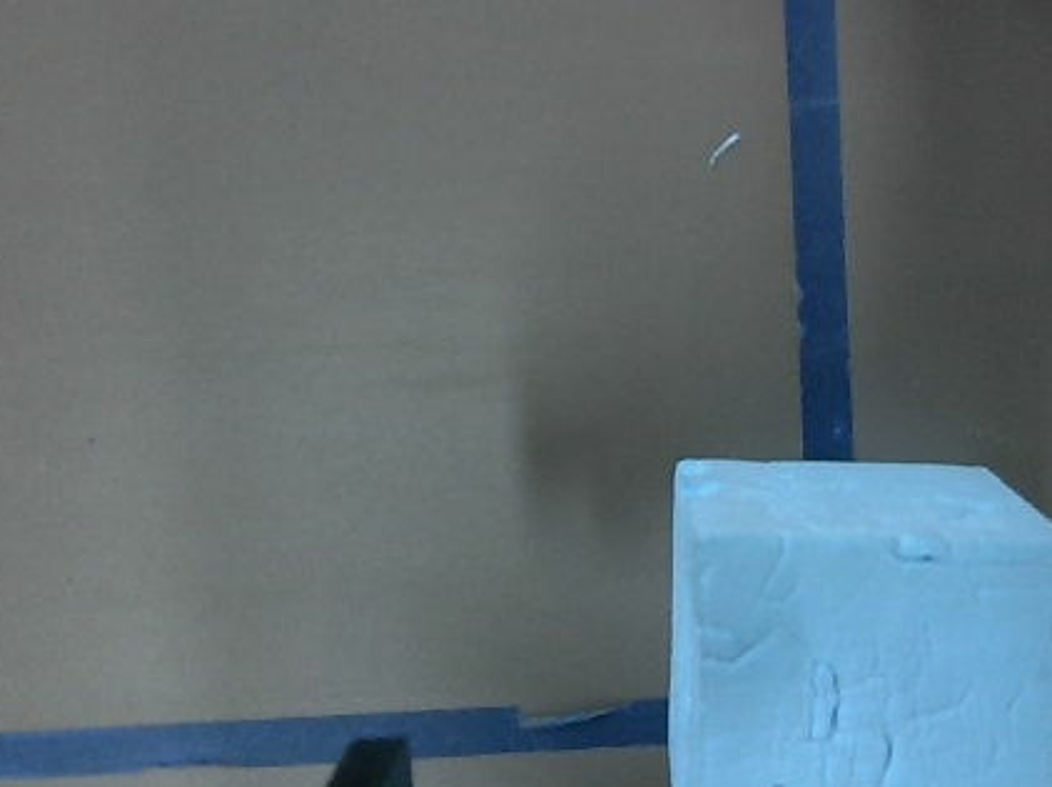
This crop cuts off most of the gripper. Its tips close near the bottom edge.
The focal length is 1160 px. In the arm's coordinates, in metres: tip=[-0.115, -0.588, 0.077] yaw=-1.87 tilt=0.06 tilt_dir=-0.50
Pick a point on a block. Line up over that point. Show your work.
Block: pixel (873, 613)
Going straight down, the gripper lands at: (750, 724)
Gap right in the picture: about 0.019 m
Gap up in the picture: about 0.016 m
Picture right, in the arm's axes = (cos(yaw), sin(yaw)) = (cos(-1.87), sin(-1.87)) = (-0.295, -0.956)
Picture up, in the arm's axes = (-sin(yaw), cos(yaw)) = (0.956, -0.295)
Move = gap right * picture right + gap up * picture up = 0.019 * (-0.295, -0.956) + 0.016 * (0.956, -0.295) = (0.010, -0.023) m
Target = tip + move = (-0.115, -0.588) + (0.010, -0.023) = (-0.105, -0.611) m
Length of the move = sqrt(0.010^2 + (-0.023)^2) = 0.025 m
Lined up to begin with (within 0.02 m)? 0.025 >= 0.02, so no
